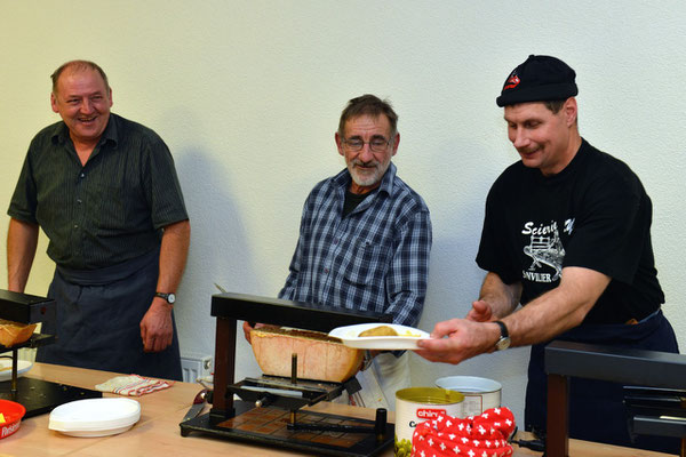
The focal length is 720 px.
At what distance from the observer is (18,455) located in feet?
5.67

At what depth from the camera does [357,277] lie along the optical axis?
277cm

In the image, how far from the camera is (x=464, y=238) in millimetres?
3160

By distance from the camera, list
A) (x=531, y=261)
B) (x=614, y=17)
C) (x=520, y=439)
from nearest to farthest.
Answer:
1. (x=520, y=439)
2. (x=531, y=261)
3. (x=614, y=17)

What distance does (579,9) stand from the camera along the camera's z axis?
9.47 feet

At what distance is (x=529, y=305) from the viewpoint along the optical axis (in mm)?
1966

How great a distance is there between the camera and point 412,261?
2.71 m

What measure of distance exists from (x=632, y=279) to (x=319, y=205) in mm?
1322

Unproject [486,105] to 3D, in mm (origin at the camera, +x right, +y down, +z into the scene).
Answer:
(608, -521, 3072)

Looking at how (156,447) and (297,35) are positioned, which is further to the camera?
(297,35)

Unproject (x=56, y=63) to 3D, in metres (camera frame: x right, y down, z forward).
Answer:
(-1.57, -0.91, 3.98)

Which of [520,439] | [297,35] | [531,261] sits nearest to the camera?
[520,439]

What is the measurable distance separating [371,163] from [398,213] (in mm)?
217

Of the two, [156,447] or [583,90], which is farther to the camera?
[583,90]

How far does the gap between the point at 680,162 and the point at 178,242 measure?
2114mm

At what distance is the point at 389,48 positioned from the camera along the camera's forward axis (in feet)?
10.6

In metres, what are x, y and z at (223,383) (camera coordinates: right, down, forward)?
(-0.32, 0.42, 1.97)

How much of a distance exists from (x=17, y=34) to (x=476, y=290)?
9.51 feet

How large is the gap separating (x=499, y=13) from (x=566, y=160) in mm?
1023

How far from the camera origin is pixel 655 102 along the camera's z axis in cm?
280

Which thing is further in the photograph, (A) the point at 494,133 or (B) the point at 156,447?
(A) the point at 494,133

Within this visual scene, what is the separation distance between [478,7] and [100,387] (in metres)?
2.11

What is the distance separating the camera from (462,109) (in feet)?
10.2
